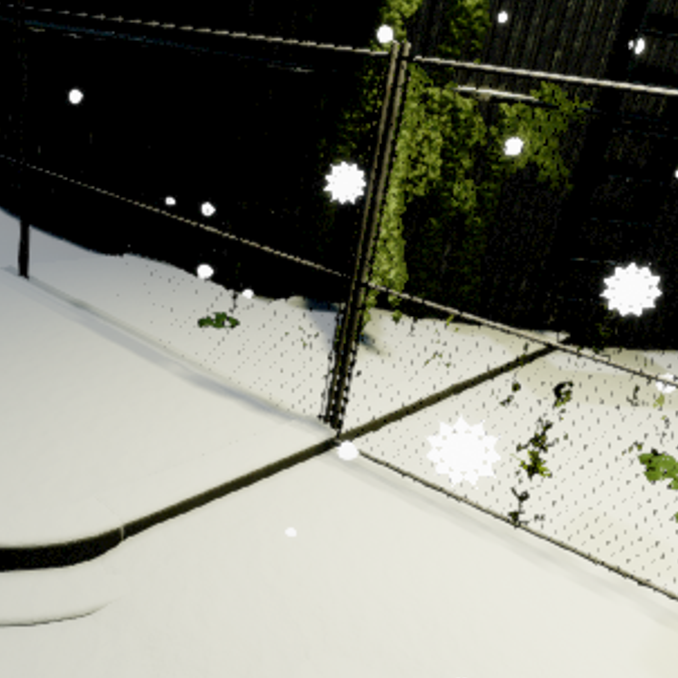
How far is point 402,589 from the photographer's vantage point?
14.8 feet

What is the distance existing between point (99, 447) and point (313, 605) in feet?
6.71

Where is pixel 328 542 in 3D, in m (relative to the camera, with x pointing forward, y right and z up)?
(4.82, -0.08, -1.42)

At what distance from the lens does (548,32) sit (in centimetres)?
878

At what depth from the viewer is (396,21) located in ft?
28.1

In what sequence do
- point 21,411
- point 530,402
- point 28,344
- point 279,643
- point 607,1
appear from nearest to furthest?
1. point 279,643
2. point 21,411
3. point 28,344
4. point 530,402
5. point 607,1

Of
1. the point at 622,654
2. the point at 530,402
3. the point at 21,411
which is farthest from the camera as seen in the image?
the point at 530,402

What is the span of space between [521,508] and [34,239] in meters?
8.55

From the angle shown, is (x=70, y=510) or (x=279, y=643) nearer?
(x=279, y=643)

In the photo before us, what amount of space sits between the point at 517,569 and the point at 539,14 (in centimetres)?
649

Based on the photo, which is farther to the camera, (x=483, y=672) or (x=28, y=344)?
(x=28, y=344)

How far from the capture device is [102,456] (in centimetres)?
508

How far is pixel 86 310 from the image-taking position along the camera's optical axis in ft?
25.9

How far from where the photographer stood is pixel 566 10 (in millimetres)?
8727

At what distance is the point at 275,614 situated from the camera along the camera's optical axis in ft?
13.4

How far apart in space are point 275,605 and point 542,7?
24.3 feet

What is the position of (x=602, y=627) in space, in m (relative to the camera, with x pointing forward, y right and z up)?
(4.48, 1.65, -1.84)

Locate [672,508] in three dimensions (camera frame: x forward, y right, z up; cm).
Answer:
(619, 280, -148)

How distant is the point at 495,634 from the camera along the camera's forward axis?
13.9 ft

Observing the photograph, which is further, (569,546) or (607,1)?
(607,1)

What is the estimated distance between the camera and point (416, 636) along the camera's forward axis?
4127 mm

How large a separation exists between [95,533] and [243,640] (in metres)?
1.16

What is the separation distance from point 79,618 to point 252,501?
156 cm
